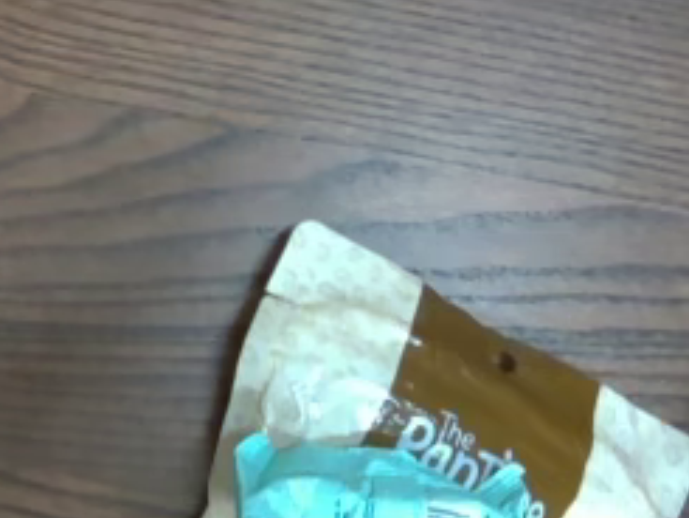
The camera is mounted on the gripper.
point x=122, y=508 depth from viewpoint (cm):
28.4
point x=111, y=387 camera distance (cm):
28.7
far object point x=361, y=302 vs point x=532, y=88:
point x=532, y=88
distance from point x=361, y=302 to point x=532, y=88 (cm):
9.7
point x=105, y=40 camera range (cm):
29.7
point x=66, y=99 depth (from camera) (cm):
29.3
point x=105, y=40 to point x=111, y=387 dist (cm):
11.3
